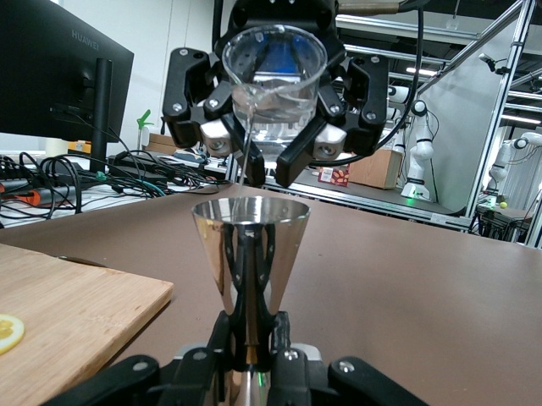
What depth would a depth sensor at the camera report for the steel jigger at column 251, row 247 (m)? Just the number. 0.107
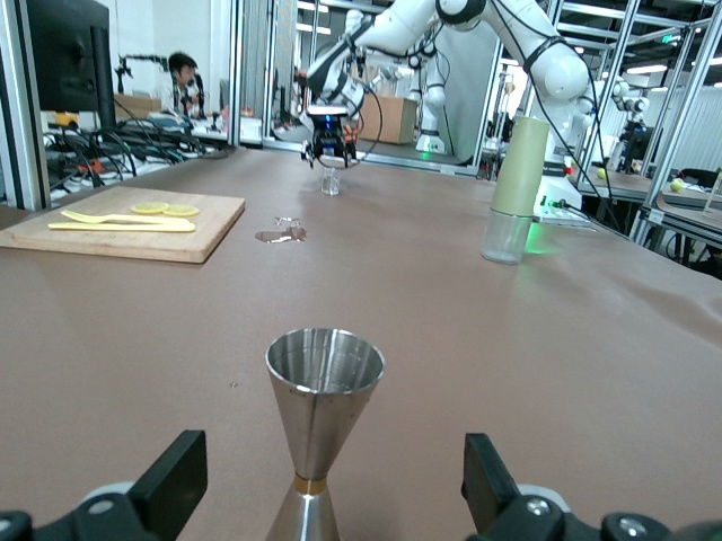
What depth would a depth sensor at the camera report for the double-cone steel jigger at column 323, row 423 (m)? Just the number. 0.161
